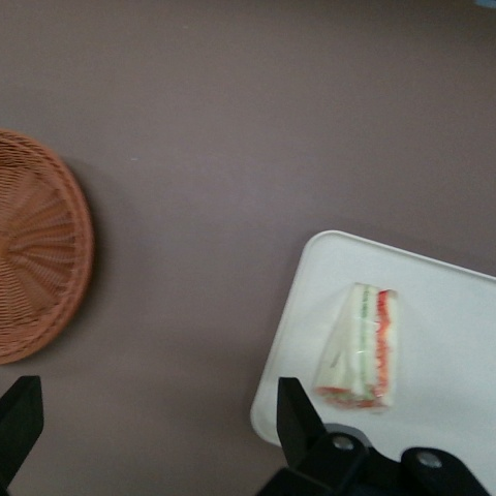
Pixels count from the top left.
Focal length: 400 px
Starting at the middle of the photo, does the path to the sandwich at column 363, row 346 head towards or away from the right border?
A: towards
B: away from
A: towards
Suppose a toy car drives from the cream tray at column 469, row 311 straight to the photo's left side. Does it have to cross the middle of the photo?
A: no
B: yes
B: yes
Moving sideways at a steady speed, the sandwich at column 363, row 346 would exit the picture slowest by heading which way, right or left?
A: right
B: left
B: left
